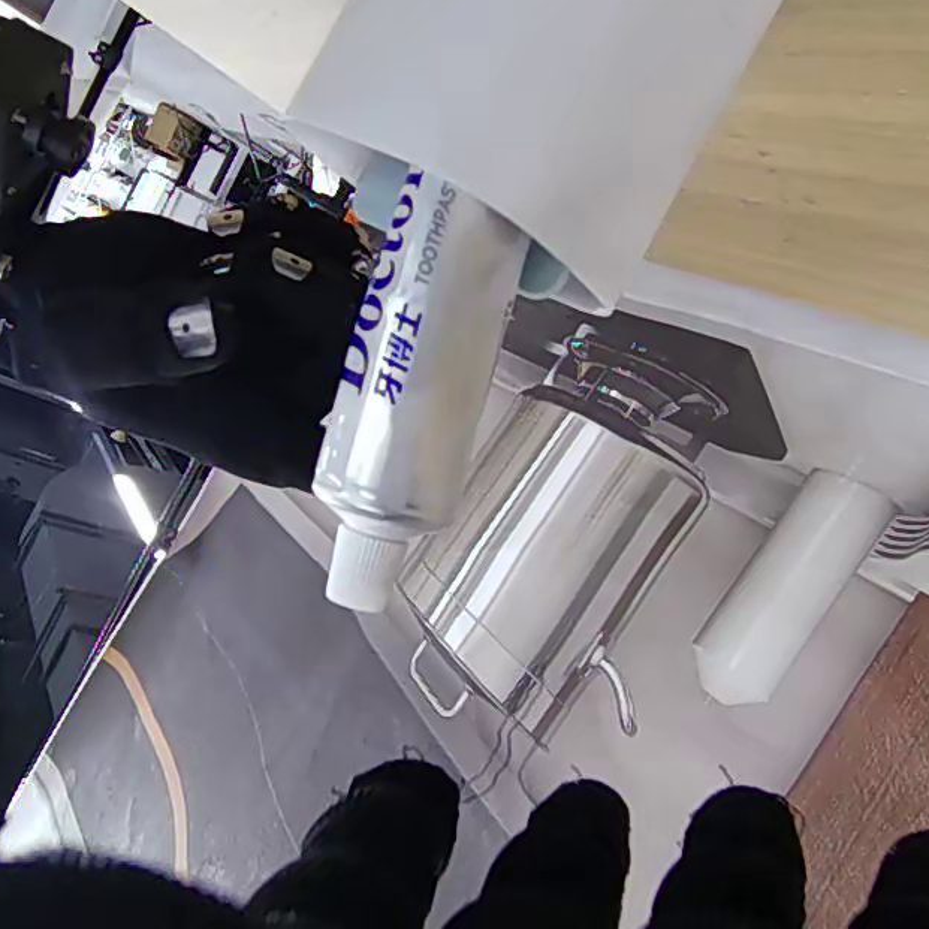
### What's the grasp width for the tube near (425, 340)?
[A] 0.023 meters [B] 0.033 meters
B

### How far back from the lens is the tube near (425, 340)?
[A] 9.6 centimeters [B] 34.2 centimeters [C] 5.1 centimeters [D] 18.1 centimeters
D

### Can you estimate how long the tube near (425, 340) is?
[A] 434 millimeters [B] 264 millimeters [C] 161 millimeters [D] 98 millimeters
D

